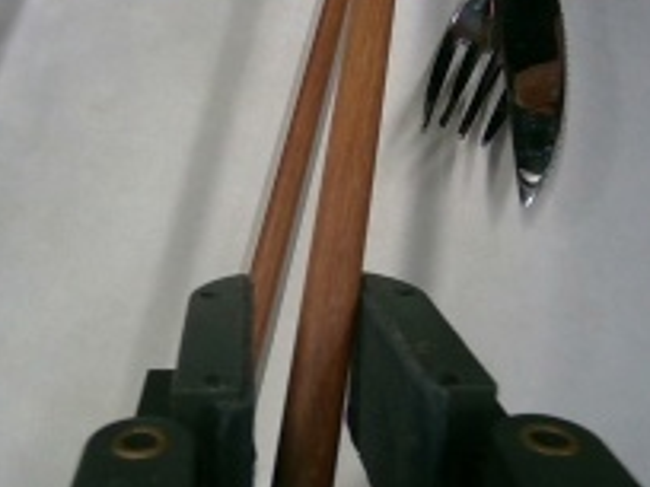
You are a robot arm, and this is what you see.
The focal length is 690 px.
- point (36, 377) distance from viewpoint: 156 millimetres
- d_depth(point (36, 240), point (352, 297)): 72 millimetres
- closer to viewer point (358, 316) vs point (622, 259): point (358, 316)
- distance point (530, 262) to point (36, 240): 121 millimetres
